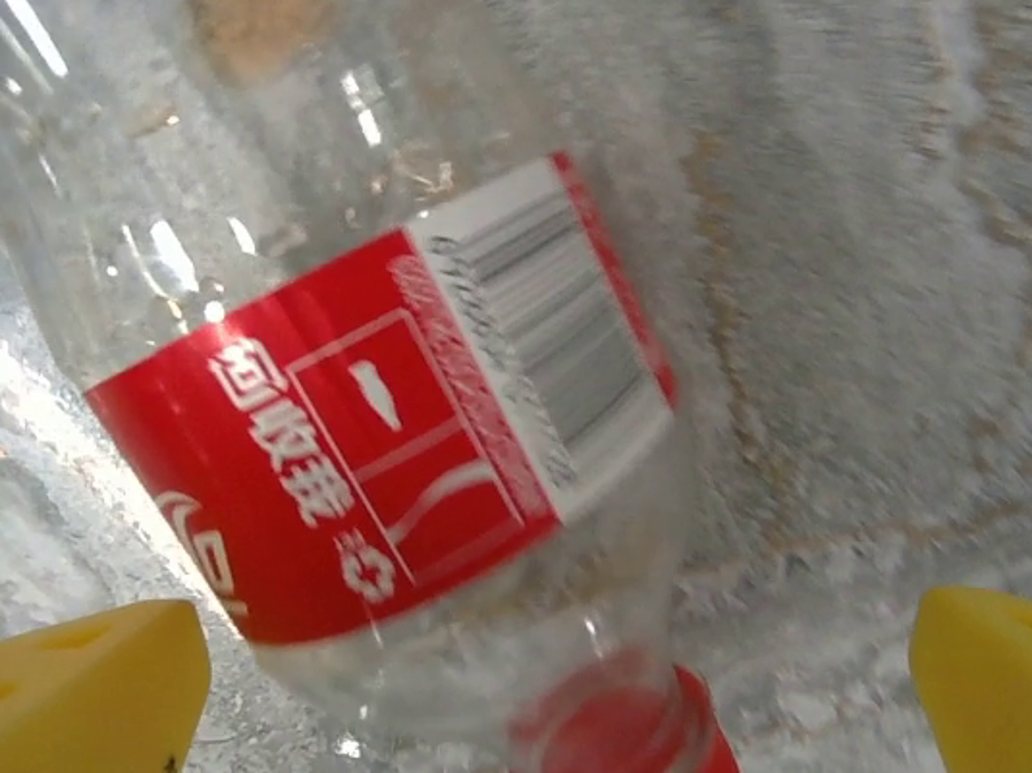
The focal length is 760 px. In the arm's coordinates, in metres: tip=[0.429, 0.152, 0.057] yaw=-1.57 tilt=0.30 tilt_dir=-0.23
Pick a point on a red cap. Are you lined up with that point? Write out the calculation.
Red cap: at (616, 748)
Going straight down, the gripper lands at: (541, 511)
Offset right in the image ≈ 0.007 m
Offset up in the image ≈ -0.018 m
Image right, in the arm's axes = (cos(yaw), sin(yaw)) = (cos(-1.57), sin(-1.57)) = (0.001, -1.000)
Image up, in the arm's axes = (-sin(yaw), cos(yaw)) = (1.000, 0.001)
Move = offset right · image right + offset up · image up = 0.007 · (0.001, -1.000) + (-0.018) · (1.000, 0.001) = (-0.018, -0.007) m
Target = tip + move = (0.429, 0.152) + (-0.018, -0.007) = (0.411, 0.145) m
Distance to move = √((-0.018)² + (-0.007)²) = 0.019 m
Lined up (within 0.02 m)? 0.019 < 0.02, so yes
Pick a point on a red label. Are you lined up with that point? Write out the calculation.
Red label: at (373, 438)
Going straight down, the gripper lands at: (541, 511)
Offset right in the image ≈ -0.017 m
Offset up in the image ≈ 0.032 m
Image right, in the arm's axes = (cos(yaw), sin(yaw)) = (cos(-1.57), sin(-1.57)) = (0.001, -1.000)
Image up, in the arm's axes = (-sin(yaw), cos(yaw)) = (1.000, 0.001)
Move = offset right · image right + offset up · image up = -0.017 · (0.001, -1.000) + 0.032 · (1.000, 0.001) = (0.032, 0.017) m
Target = tip + move = (0.429, 0.152) + (0.032, 0.017) = (0.461, 0.169) m
Distance to move = √(0.032² + 0.017²) = 0.036 m
Lined up (within 0.02 m)? 0.036 ≥ 0.02, so no
